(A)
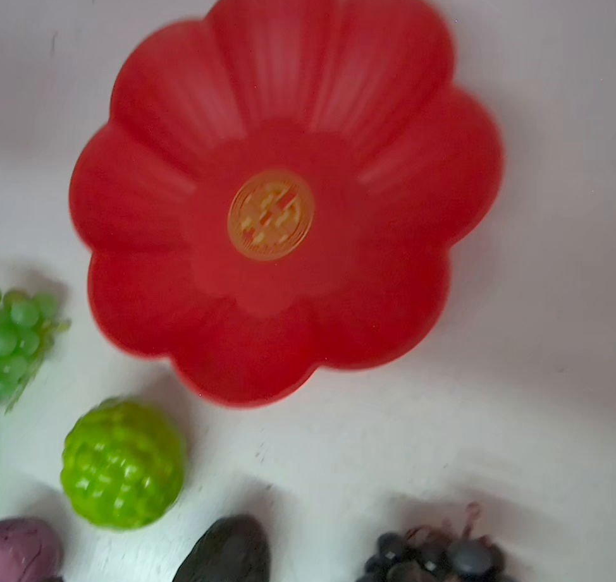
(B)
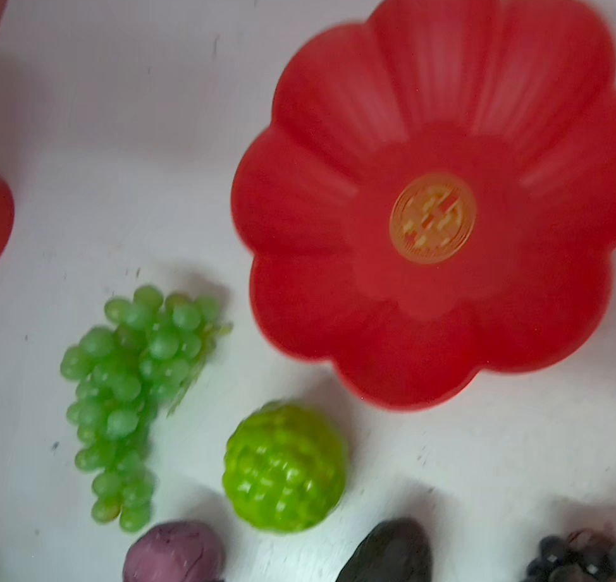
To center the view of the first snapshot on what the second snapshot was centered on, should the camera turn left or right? left
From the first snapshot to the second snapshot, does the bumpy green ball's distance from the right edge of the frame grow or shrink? shrink
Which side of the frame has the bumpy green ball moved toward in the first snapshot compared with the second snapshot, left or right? left
